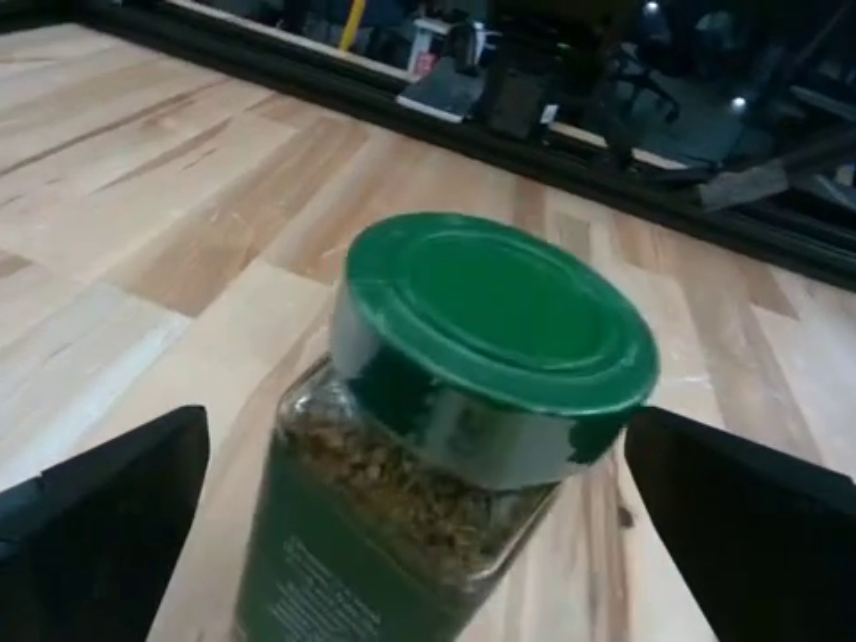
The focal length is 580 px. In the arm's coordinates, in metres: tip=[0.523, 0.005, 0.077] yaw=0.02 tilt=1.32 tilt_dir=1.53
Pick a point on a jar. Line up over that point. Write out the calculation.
Jar: at (471, 393)
Spot straight below the gripper: (320, 633)
Error right in the image ≈ -0.004 m
Error up in the image ≈ -0.026 m (as if seen from straight overhead; perspective puts the point's pixel above the landing spot)
Image right, in the arm's axes = (cos(yaw), sin(yaw)) = (cos(0.02), sin(0.02)) = (1.000, 0.020)
Image up, in the arm's axes = (-sin(yaw), cos(yaw)) = (-0.020, 1.000)
Move = error right · image right + error up · image up = -0.004 · (1.000, 0.020) + (-0.026) · (-0.020, 1.000) = (-0.003, -0.026) m
Target = tip + move = (0.523, 0.005) + (-0.003, -0.026) = (0.520, -0.021) m
Distance to move = √((-0.003)² + (-0.026)²) = 0.026 m
Lined up before the move (within 0.02 m)? 0.026 ≥ 0.02, so no
